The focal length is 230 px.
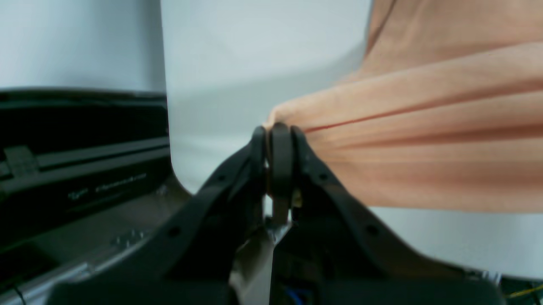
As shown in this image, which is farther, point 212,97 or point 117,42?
point 117,42

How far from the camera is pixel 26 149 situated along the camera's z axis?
2.497 ft

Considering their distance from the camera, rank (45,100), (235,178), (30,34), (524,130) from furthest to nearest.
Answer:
(45,100) > (30,34) > (524,130) > (235,178)

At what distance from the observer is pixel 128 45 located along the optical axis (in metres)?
0.45

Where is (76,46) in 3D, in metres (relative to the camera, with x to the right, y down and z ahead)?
(-0.337, -0.183, 0.382)

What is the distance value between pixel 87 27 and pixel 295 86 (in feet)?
1.31

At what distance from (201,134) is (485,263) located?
0.32 m

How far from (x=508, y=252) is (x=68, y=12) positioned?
0.62 meters

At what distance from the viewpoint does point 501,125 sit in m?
0.14

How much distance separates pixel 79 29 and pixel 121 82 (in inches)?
4.23

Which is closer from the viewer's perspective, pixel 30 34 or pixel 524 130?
pixel 524 130

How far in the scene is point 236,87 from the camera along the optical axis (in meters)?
0.27

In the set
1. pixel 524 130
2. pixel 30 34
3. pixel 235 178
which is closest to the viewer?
pixel 235 178

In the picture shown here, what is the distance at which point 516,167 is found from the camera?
14.5cm

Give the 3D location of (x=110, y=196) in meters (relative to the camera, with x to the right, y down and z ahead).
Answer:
(-0.856, 0.218, 1.185)

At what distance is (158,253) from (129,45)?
0.53 meters

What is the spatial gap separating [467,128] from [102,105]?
124.1 centimetres

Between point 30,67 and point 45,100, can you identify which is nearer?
point 30,67

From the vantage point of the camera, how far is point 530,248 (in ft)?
0.56

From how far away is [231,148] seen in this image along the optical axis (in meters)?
0.28

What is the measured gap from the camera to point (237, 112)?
0.27m

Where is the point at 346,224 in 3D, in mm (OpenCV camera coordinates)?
(20, 20, 65)

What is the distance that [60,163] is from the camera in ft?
2.70
